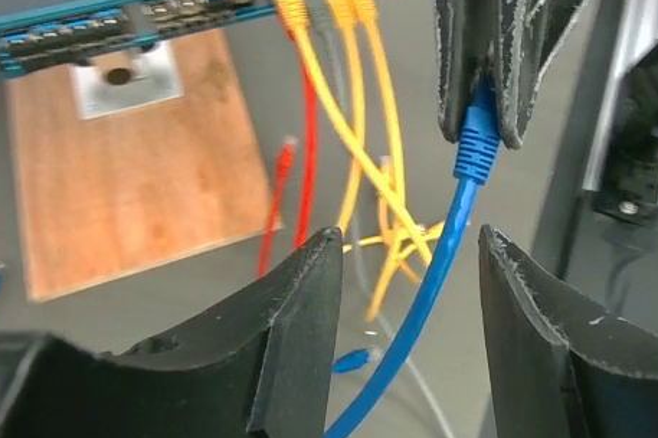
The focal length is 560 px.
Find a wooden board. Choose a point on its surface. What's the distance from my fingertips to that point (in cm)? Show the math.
Where the fingertips would meet: pixel (408, 240), depth: about 14.9 cm
Wooden board: pixel (153, 185), depth: about 54.3 cm
Ahead = object depth - fingertip depth = 54.3 - 14.9 = 39.4 cm
Right of the fingertips: about -24.5 cm
Down from the fingertips: about -0.3 cm
Straight-line distance = sqrt(ahead^2 + right^2 + down^2) = sqrt(39.4^2 + (-24.5)^2 + (-0.3)^2) = 46.4 cm
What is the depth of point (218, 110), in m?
0.59
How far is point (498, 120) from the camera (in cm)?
17.1
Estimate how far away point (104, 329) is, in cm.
48.6
